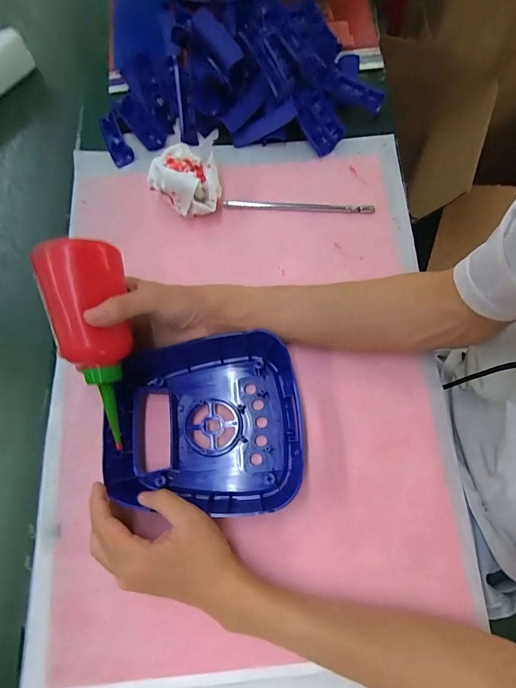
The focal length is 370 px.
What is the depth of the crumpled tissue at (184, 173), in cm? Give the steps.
Edge pixels: (200, 137), (200, 216)
Real span ≈ 8.9 cm
Span in the image = 216 − 137 = 79 px
Distance = focal length × real span ÷ span in the image = 370 × 8.9 ÷ 79 = 41.7 cm
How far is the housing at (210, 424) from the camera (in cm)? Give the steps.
Edge pixels: (103, 424), (304, 424)
Real span ≈ 19.0 cm
Span in the image = 304 − 103 = 201 px
Distance = focal length × real span ÷ span in the image = 370 × 19.0 ÷ 201 = 35.0 cm
